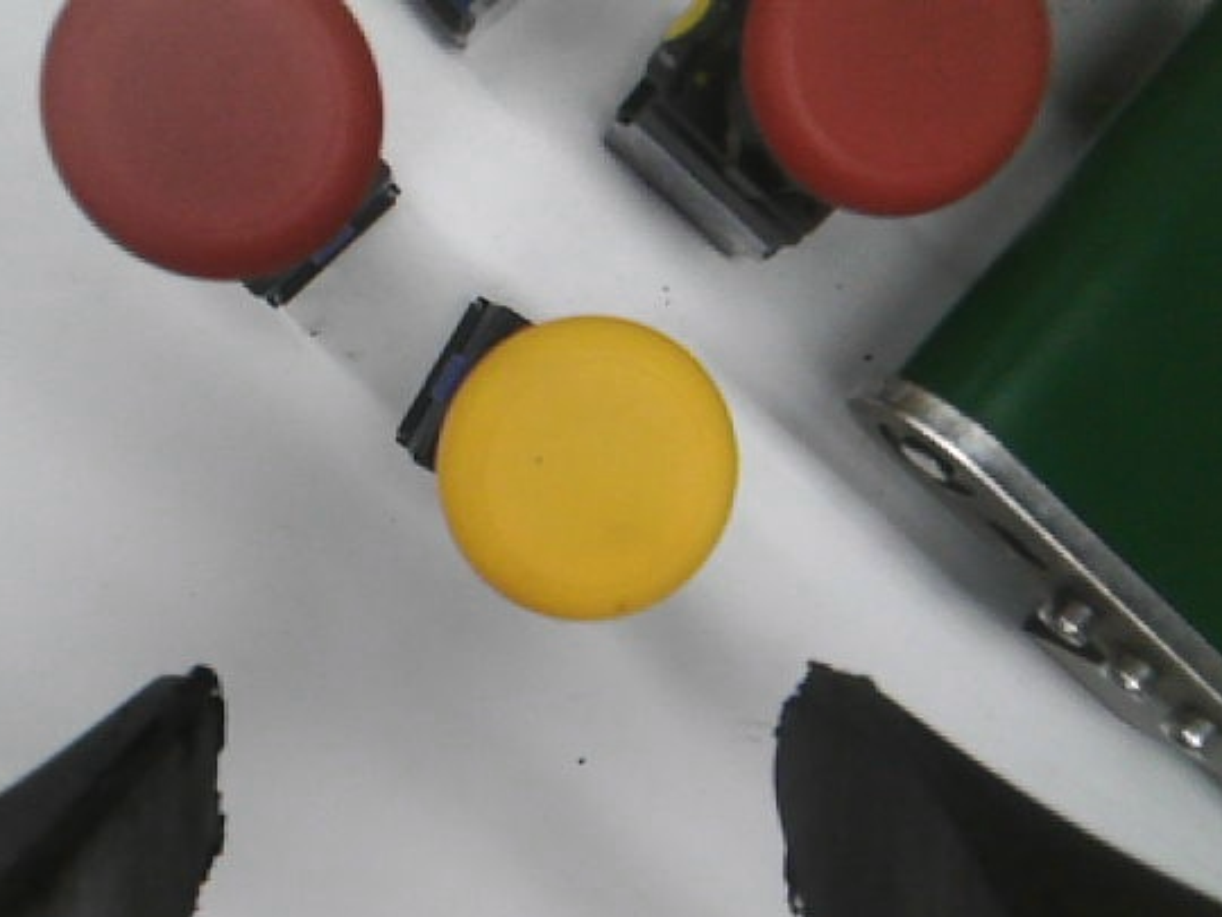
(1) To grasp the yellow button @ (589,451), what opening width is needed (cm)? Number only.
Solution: 3.7
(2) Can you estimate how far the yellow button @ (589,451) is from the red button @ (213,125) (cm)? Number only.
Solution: 5.7
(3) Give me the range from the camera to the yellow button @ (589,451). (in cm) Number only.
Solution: 13.6
